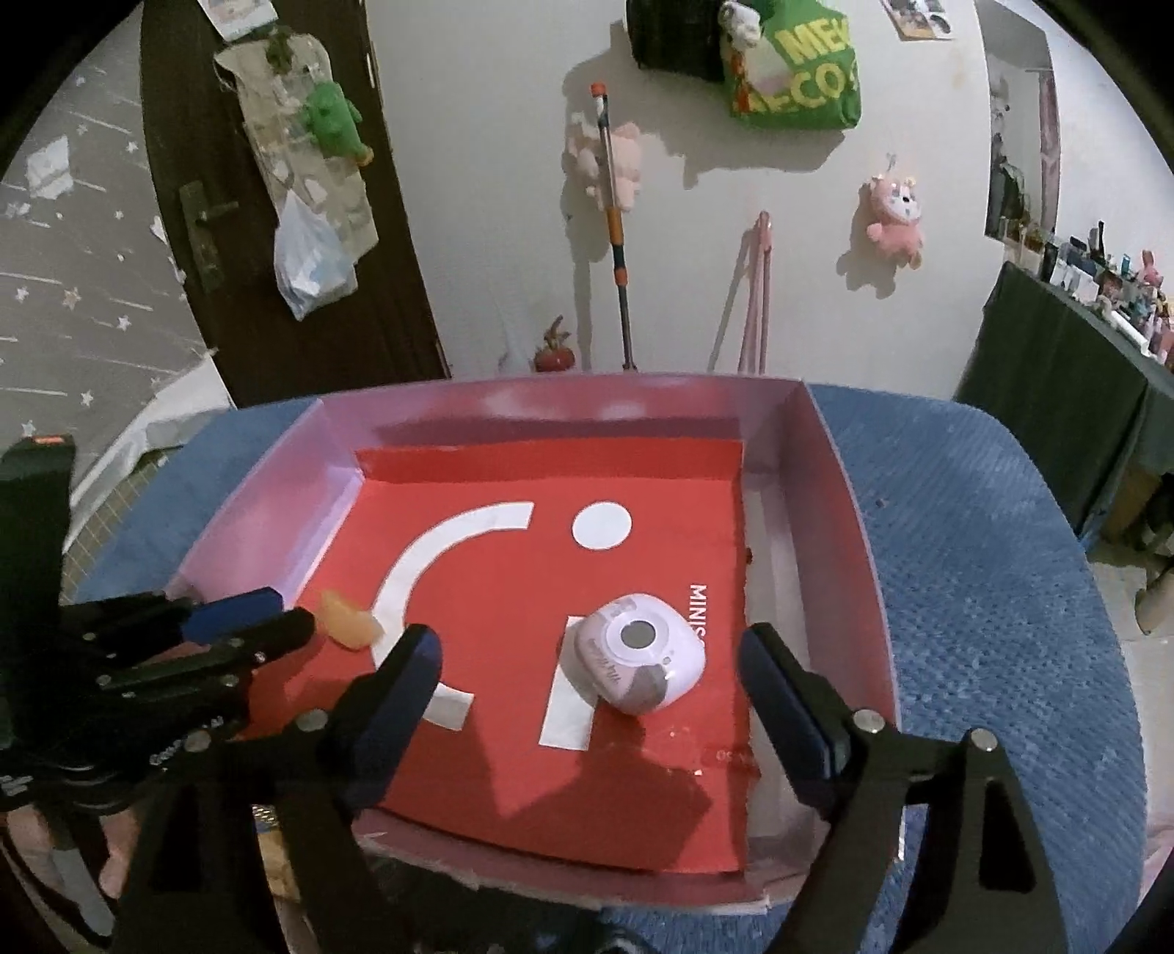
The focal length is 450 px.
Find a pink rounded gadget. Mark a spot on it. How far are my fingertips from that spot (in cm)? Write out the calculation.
Where the fingertips would meet: pixel (592, 633), depth ≈ 12.9 cm
Pink rounded gadget: pixel (639, 665), depth ≈ 16.3 cm
Forward = object depth - fingertip depth = 16.3 - 12.9 = 3.4 cm
Right of the fingertips ≈ 1.8 cm
Down from the fingertips ≈ 2.2 cm
Total distance = √(forward² + right² + down²) = √(3.4² + 1.8² + 2.2²) = 4.4 cm
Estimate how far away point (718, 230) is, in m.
1.01
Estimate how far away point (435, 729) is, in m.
0.17
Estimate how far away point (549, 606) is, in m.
0.22
